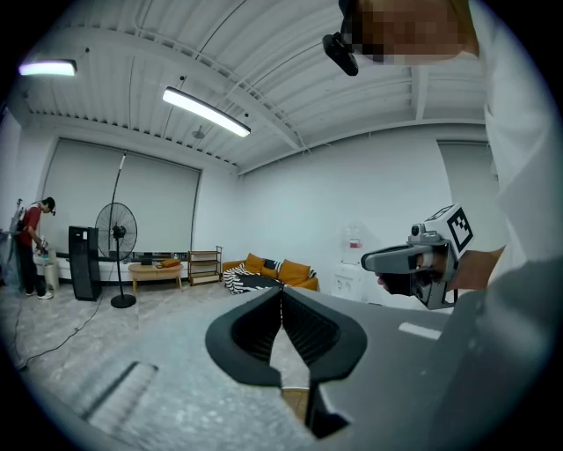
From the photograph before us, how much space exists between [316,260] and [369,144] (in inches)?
77.99

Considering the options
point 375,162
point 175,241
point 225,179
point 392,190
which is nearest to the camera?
point 392,190

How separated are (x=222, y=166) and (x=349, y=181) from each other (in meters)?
3.005

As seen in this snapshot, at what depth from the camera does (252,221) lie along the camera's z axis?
10.032ft

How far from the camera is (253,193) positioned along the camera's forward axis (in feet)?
10.394

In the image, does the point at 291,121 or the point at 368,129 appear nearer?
the point at 368,129

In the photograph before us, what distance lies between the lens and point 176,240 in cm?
249.5

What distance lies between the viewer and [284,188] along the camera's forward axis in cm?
256.1

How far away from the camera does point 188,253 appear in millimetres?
2515

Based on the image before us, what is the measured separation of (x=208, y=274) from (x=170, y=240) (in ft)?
3.736

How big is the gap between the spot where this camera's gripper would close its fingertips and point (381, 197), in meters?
1.968

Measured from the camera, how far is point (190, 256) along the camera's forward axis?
251.3 centimetres

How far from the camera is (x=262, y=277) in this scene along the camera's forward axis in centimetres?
222.0

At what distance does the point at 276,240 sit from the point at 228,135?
225.6 cm

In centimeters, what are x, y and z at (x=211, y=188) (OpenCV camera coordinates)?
(-168.0, -84.6, 300.7)

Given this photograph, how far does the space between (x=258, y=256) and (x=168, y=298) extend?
1889 millimetres

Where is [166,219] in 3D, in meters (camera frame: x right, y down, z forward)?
(-2.430, -0.052, 2.340)

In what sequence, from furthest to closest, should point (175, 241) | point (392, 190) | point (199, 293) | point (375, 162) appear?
1. point (175, 241)
2. point (199, 293)
3. point (375, 162)
4. point (392, 190)

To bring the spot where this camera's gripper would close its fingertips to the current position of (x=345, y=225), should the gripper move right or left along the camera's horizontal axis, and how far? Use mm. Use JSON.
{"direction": "right", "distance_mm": 802}

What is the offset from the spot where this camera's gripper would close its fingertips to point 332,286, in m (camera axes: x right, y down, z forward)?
(0.643, 0.747, 1.368)

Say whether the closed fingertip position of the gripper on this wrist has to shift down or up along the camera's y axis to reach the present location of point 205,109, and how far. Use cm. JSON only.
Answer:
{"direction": "up", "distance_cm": 140.2}

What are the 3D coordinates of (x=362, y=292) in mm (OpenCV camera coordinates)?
(1120, 951, 1479)

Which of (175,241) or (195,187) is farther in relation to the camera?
(195,187)

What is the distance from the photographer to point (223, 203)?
326.0 centimetres

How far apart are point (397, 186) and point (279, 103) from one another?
1.958 metres

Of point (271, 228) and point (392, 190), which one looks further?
point (271, 228)

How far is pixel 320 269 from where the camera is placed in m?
1.922
